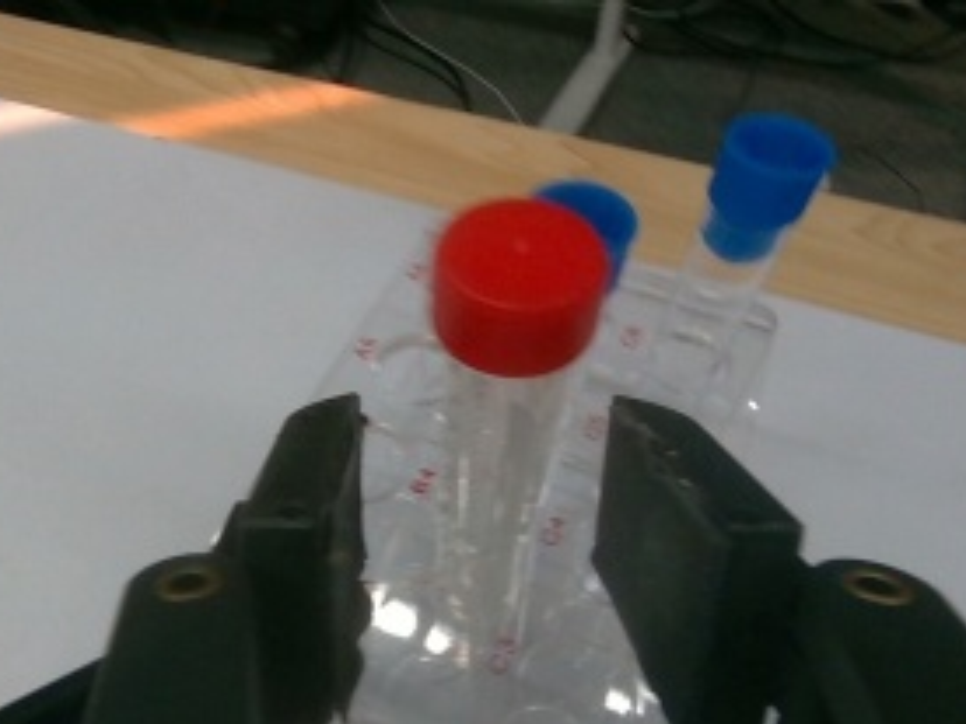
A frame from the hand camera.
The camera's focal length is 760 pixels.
How broad is the red cap at 519,253?
1.9 centimeters.
Measure the straight-line distance from the blue cap at 778,155 to the red cap at 519,253.
[A] 2.6 centimeters [B] 5.6 centimeters
B
Would you mind estimating how wide the blue cap at 778,155 is?
1.6 centimeters.
Okay, the blue cap at 778,155 versus the red cap at 519,253: which one's closer to the camera?
[A] the blue cap [B] the red cap
B
